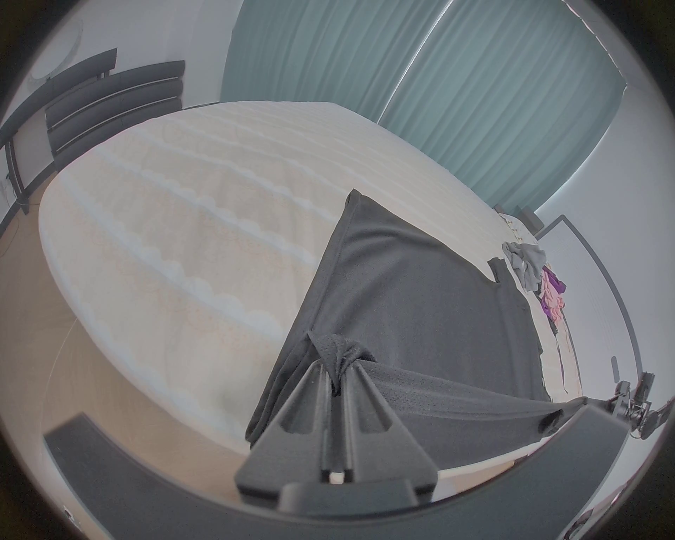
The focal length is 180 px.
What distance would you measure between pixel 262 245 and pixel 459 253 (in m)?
0.360

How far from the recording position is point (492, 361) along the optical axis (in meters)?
0.194

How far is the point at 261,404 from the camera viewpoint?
0.333 ft

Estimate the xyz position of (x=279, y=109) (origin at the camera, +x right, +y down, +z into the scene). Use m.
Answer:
(-0.189, -0.530, 0.465)

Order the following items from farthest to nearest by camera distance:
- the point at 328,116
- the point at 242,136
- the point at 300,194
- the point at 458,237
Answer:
the point at 328,116 > the point at 458,237 > the point at 242,136 > the point at 300,194

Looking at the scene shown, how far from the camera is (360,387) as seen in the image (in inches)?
2.58

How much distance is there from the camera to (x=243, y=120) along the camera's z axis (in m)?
0.316

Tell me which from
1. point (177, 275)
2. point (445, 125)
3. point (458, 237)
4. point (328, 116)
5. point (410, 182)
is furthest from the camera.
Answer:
point (445, 125)

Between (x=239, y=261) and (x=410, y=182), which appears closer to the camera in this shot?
(x=239, y=261)

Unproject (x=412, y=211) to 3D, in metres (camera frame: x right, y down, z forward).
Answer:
(0.149, -0.117, 0.338)

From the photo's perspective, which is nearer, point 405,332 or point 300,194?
point 405,332

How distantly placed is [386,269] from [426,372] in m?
0.118

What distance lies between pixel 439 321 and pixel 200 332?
0.763ft

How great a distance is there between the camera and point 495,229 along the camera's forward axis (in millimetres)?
699

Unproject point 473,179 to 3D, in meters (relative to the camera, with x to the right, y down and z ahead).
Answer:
(1.197, -0.806, 1.276)

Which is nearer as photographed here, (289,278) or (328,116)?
(289,278)

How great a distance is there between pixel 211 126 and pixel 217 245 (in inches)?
12.50

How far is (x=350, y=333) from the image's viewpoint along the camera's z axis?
0.489ft

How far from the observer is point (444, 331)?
18.8 centimetres

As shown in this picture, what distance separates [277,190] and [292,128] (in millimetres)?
294

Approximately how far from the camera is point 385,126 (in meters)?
1.228

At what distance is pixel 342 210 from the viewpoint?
0.816 feet

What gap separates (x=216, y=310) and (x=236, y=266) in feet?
0.138
